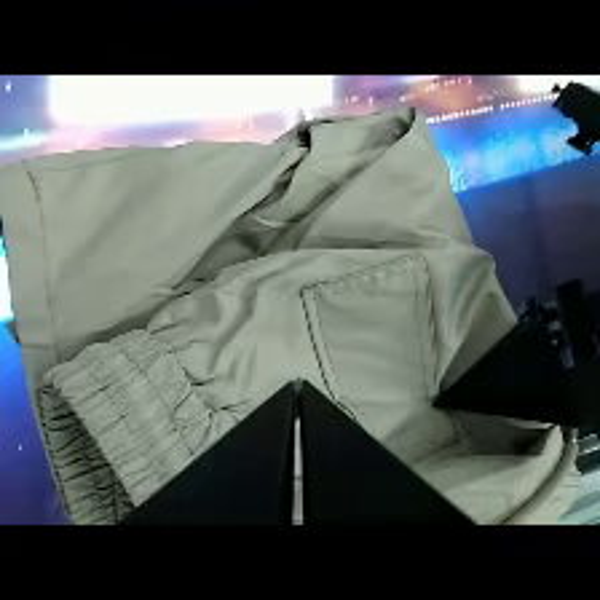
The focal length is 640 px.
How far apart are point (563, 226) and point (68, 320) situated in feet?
1.09

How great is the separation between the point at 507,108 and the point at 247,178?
19.3 centimetres

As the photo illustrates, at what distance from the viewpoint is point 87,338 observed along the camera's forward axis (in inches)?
12.94

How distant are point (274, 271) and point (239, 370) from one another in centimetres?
5.8

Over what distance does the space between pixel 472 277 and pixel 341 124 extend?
0.13 m

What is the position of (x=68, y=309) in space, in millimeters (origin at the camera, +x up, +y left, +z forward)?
(1, 106, 324)

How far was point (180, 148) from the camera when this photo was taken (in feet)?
1.14

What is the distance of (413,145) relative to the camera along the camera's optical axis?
15.39 inches

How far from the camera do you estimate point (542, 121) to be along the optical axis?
1.440 feet

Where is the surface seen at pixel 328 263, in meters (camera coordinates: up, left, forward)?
(0.027, -0.028, 0.367)

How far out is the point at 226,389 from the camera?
1.126 ft

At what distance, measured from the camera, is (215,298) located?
13.50 inches

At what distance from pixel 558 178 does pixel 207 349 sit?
0.28 metres

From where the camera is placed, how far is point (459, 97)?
414mm

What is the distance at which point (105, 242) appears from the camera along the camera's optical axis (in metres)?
0.33

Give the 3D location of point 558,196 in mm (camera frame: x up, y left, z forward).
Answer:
(78, -192, 444)

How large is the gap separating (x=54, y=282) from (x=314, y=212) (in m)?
0.15

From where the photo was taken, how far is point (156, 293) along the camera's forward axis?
34.0cm
